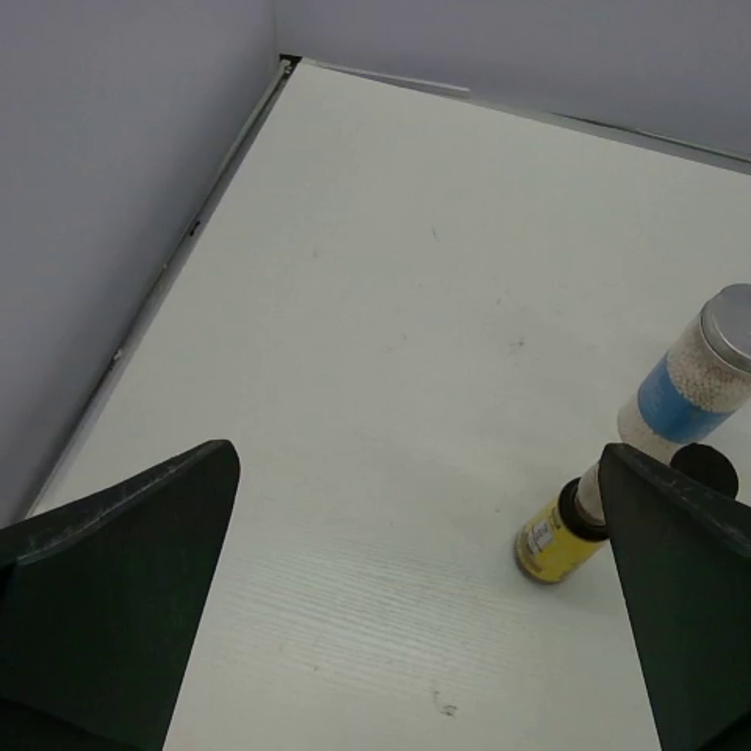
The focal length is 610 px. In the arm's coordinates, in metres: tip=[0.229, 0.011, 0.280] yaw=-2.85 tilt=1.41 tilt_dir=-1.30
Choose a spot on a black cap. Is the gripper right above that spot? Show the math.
Black cap: at (706, 465)
Where the gripper would land: (386, 630)
Gap right in the picture: about 0.176 m
Gap up in the picture: about 0.077 m
Picture right, in the arm's axes = (cos(yaw), sin(yaw)) = (cos(-2.85), sin(-2.85)) = (-0.958, -0.287)
Picture up, in the arm's axes = (-sin(yaw), cos(yaw)) = (0.287, -0.958)
Move = gap right * picture right + gap up * picture up = 0.176 * (-0.958, -0.287) + 0.077 * (0.287, -0.958) = (-0.147, -0.124) m
Goal = tip + move = (0.229, 0.011) + (-0.147, -0.124) = (0.082, -0.113) m
Distance to move = sqrt((-0.147)^2 + (-0.124)^2) = 0.192 m
Lined up (within 0.02 m)? 0.192 >= 0.02, so no
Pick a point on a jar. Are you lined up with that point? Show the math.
Jar: at (745, 337)
Where the gripper would land: (386, 630)
Gap right in the picture: about 0.190 m
Gap up in the picture: about 0.135 m
Picture right, in the arm's axes = (cos(yaw), sin(yaw)) = (cos(-2.85), sin(-2.85)) = (-0.958, -0.287)
Picture up, in the arm's axes = (-sin(yaw), cos(yaw)) = (0.287, -0.958)
Move = gap right * picture right + gap up * picture up = 0.190 * (-0.958, -0.287) + 0.135 * (0.287, -0.958) = (-0.143, -0.184) m
Goal = tip + move = (0.229, 0.011) + (-0.143, -0.184) = (0.086, -0.173) m
Distance to move = sqrt((-0.143)^2 + (-0.184)^2) = 0.233 m
Lined up (within 0.02 m)? 0.233 >= 0.02, so no
